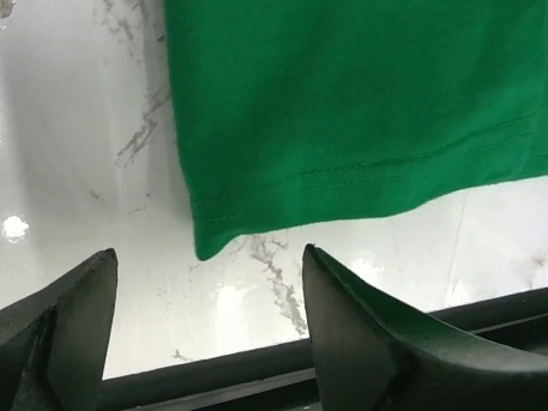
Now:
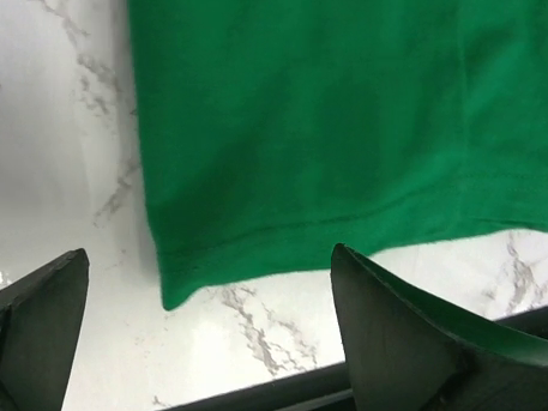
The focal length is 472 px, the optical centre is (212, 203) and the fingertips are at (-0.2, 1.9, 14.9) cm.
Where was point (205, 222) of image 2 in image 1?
[241, 164]
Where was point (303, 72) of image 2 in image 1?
out of view
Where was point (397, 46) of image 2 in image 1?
out of view
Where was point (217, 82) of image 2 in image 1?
[257, 3]
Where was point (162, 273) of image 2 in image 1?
[196, 220]
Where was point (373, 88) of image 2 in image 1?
[437, 9]
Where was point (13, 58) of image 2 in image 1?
out of view
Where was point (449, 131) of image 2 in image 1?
[527, 60]
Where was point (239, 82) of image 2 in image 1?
[282, 3]
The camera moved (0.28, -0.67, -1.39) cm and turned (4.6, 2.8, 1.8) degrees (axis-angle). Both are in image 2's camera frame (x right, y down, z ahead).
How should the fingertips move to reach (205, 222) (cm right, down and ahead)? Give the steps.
In image 1: (241, 164)
Lens distortion: small
With the camera's turn undone = (241, 164) rotated by (-4.6, -2.8, -1.8) degrees = (217, 201)
Shift in y = 201 - 222 = -21 px
Pixels from centre = 201 - 203 = -2 px
Depth = (focal length * move down - pixels from centre * move ahead) / shift = (472 * (-0.67) - (-2) * (-1.39)) / (-21) = (-316.24 - 2.78) / (-21) = -319.02 / (-21) = 15.2 cm
Right of the camera = (x - centre x) * depth / focal length = (205 - 212) * 15.2 / 472 = -0.2 cm
Down from the camera = (y - centre y) * depth / focal length = (222 - 203) * 15.2 / 472 = 0.6 cm
From the fingertips = (right, down, depth) - fingertips = (-0.2, 0.6, 15.2) - (-0.2, 1.9, 14.9) = (0.0, -1.3, 0.3) cm
If I closed now, would that point be between the fingertips? maybe
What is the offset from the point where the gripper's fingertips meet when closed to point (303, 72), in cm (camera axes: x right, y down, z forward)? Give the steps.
In image 1: out of view, so can't triangulate
Depth by eye: about 15.9 cm
Right of the camera = (x - centre x) * depth / focal length = (303 - 212) * 15.9 / 472 = 3.1 cm
Down from the camera = (y - centre y) * depth / focal length = (72 - 203) * 15.9 / 472 = -4.4 cm
From the fingertips = (right, down, depth) - fingertips = (3.1, -4.4, 15.9) - (-0.2, 1.9, 14.9) = (3.3, -6.3, 1.0) cm
If I closed now, would that point be between the fingertips? no
